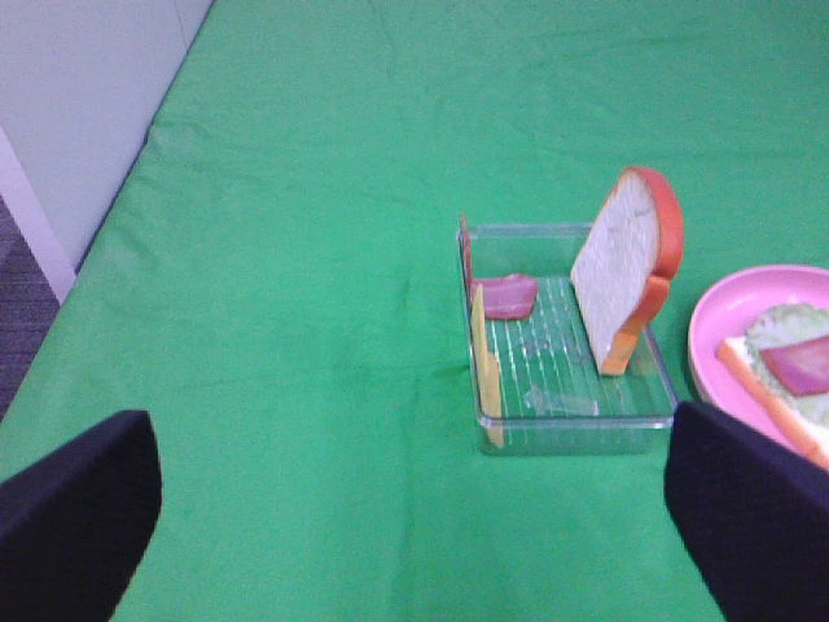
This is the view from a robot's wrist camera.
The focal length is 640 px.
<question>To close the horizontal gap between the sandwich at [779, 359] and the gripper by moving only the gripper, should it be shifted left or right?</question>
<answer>Right.</answer>
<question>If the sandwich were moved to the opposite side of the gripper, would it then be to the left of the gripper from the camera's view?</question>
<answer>Yes.</answer>
